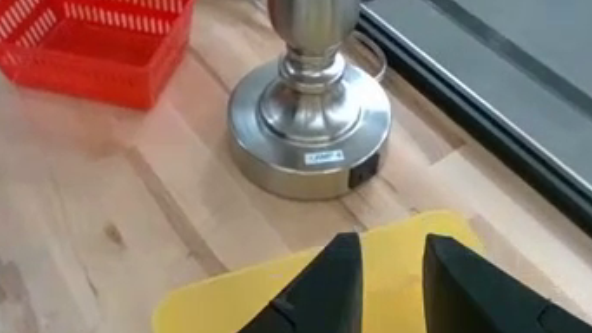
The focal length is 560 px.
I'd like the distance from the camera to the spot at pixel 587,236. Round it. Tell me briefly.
Maybe 40 cm.

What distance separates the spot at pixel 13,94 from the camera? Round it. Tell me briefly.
I'd say 49 cm.

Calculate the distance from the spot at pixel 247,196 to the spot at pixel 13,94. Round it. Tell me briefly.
Approximately 22 cm.

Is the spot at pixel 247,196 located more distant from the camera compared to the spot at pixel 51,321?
Yes

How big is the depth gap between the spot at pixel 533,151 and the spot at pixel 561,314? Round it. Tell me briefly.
Just about 36 cm.

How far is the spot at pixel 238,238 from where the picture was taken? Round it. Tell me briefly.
I'd estimate 40 cm.

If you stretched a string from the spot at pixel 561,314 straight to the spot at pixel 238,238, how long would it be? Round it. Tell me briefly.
Roughly 34 cm.

